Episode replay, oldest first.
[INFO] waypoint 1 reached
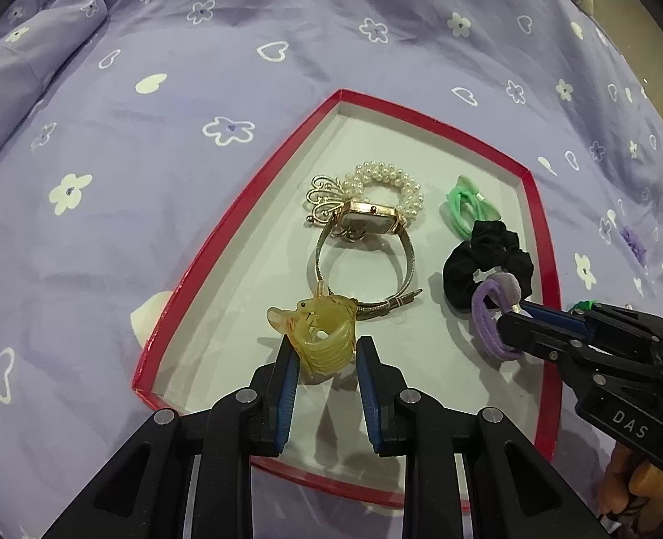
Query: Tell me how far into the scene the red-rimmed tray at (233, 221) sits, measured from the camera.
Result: The red-rimmed tray at (233, 221) sits about 140 mm away.
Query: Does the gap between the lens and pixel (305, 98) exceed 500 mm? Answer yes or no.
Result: No.
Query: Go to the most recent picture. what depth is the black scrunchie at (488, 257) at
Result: 142 mm.
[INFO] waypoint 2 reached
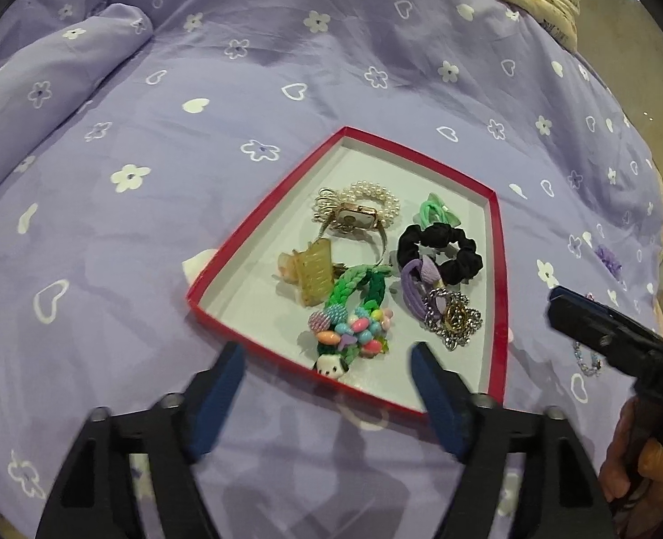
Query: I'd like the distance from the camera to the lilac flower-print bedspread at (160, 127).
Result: I'd estimate 257 mm.
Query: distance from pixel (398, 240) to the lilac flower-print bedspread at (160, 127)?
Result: Somewhere around 304 mm.
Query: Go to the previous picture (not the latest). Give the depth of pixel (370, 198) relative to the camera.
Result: I'd estimate 186 mm.
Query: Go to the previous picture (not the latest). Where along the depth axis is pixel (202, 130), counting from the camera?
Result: Somewhere near 181 mm.
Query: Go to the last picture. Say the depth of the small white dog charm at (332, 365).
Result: The small white dog charm at (332, 365) sits about 151 mm away.
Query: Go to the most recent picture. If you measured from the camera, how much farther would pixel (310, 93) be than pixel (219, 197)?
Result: Approximately 116 mm.
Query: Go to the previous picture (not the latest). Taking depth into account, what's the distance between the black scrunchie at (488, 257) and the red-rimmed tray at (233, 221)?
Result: I'd say 144 mm.
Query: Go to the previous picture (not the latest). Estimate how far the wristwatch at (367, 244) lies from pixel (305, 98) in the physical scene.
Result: I get 163 mm.
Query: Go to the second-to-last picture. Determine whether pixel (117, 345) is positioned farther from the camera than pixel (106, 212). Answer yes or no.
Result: No.
